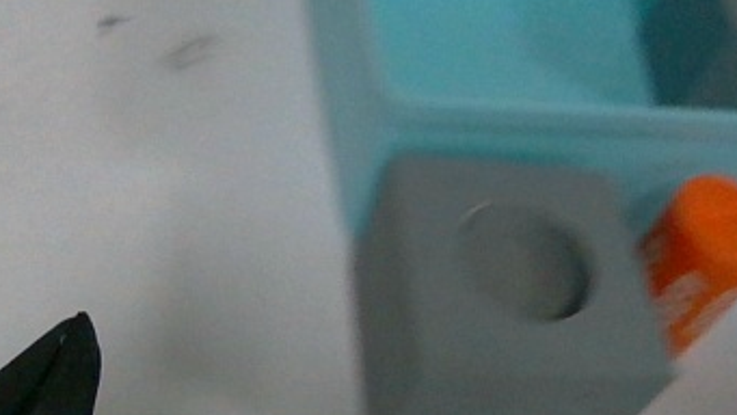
how should the end effector move to reach the cube located at (x=511, y=331), relative to itself
Use a full sentence.
The three-part move needed to put the fingertips on the cube located at (x=511, y=331) is 4.3 cm right, 12.6 cm down and 13.7 cm forward.

